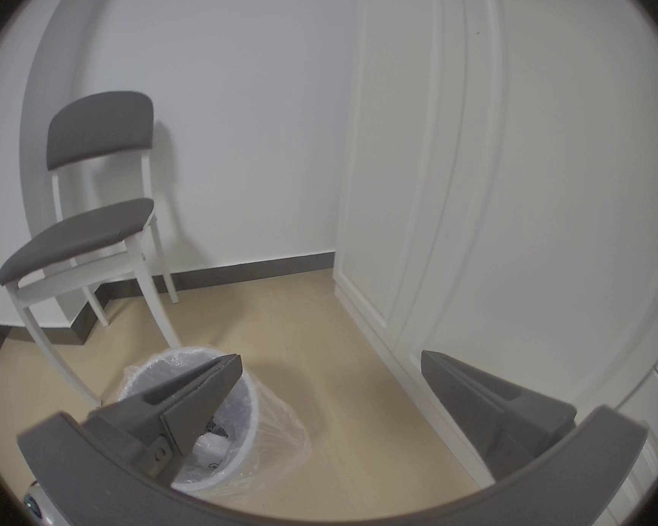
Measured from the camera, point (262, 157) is 670 millimetres away.
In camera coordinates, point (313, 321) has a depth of 704 millimetres.
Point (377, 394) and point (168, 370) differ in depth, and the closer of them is point (168, 370).
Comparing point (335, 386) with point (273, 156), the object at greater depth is point (273, 156).
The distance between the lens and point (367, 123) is 447 millimetres.
